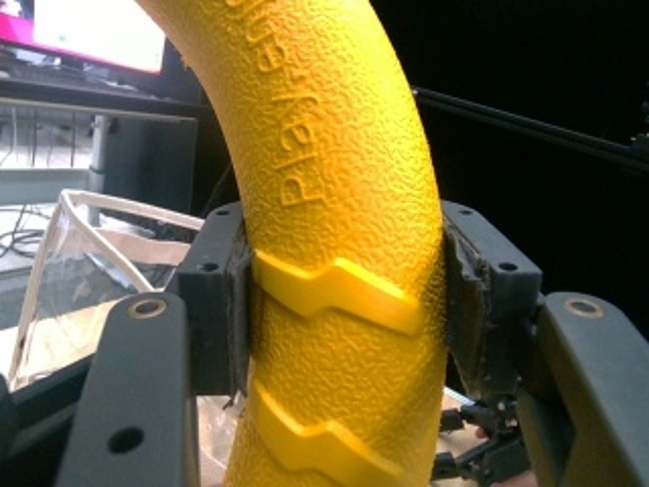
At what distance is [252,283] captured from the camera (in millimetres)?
89

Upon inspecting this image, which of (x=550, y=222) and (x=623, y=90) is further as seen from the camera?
(x=550, y=222)

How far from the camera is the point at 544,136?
112.1 cm

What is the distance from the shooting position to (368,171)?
8.1cm

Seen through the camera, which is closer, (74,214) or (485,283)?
(485,283)

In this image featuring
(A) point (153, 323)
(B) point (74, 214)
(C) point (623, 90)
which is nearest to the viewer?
(A) point (153, 323)

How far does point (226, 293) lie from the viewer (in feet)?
0.253

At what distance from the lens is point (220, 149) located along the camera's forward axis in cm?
170.3

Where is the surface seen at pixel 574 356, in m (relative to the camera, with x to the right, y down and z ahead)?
(0.036, 0.016, 0.063)

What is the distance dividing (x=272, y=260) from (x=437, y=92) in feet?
4.370

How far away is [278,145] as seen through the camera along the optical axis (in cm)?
8.2

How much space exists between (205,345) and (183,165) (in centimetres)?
189.5

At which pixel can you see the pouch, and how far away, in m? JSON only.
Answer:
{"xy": [86, 274], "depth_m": 0.330}

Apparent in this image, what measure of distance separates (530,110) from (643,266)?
1.570ft

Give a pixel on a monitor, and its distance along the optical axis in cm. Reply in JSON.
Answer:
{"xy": [76, 31], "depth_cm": 154.2}

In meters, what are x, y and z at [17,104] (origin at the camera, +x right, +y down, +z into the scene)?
(-0.687, -0.311, 0.957)

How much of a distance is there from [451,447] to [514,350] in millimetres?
495

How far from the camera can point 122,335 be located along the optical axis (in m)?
0.066

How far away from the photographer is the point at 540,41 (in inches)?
44.26

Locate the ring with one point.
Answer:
(339, 254)
